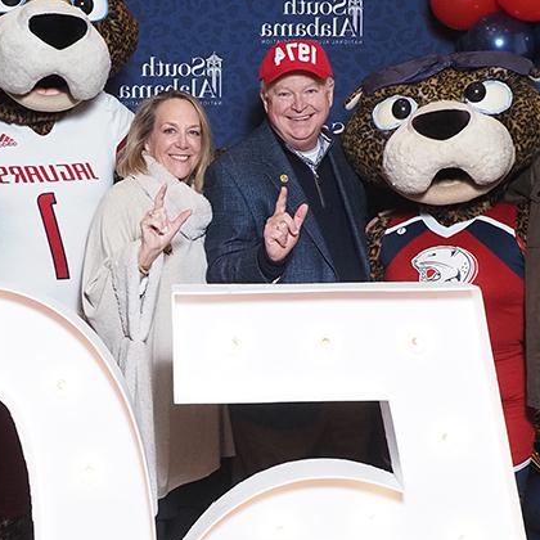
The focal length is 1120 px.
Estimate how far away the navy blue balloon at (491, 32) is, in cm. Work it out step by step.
Opposite edges: (460, 38), (534, 45)
Physical size ≈ 20.7 cm
Apparent size = √((534 − 460)² + (45 − 38)²) = 74 px
Distance from the camera = focal length × physical size ÷ apparent size = 1120 × 20.7 ÷ 74 = 313.3 cm
